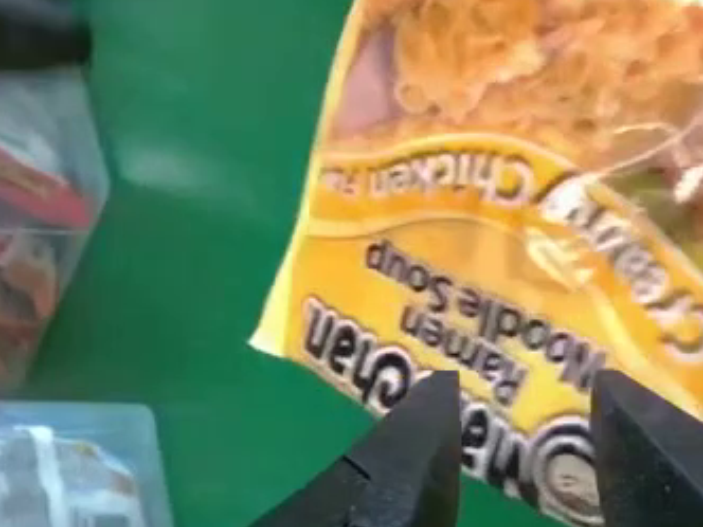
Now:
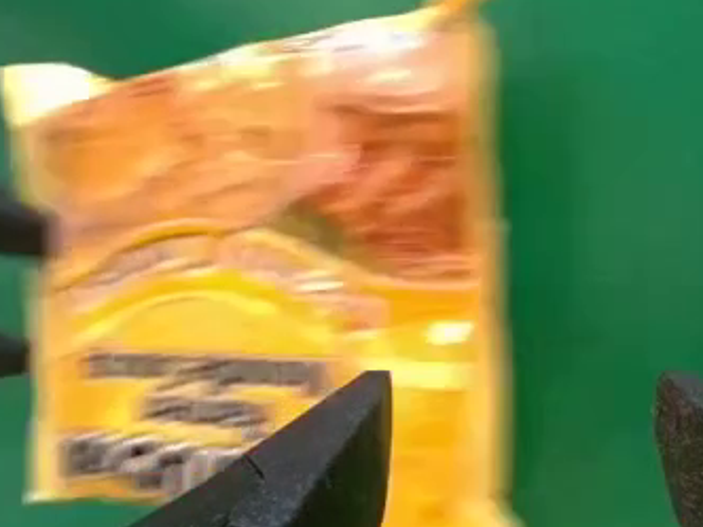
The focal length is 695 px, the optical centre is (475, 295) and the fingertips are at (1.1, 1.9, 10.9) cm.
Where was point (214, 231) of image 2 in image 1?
[549, 167]
